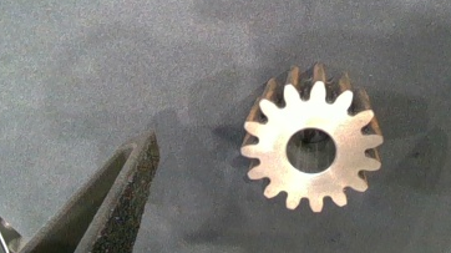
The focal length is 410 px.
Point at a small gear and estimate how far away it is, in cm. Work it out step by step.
Location: (313, 141)
Endpoints: (246, 156), (376, 120)
Apparent span = sqrt((376 - 246)**2 + (156 - 120)**2) = 135 px
True span ~ 4.0 cm
Depth = focal length * true span / apparent span = 410 * 4.0 / 135 = 12.1 cm
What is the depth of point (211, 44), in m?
0.135
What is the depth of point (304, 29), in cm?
13.0
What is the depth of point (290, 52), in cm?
13.4
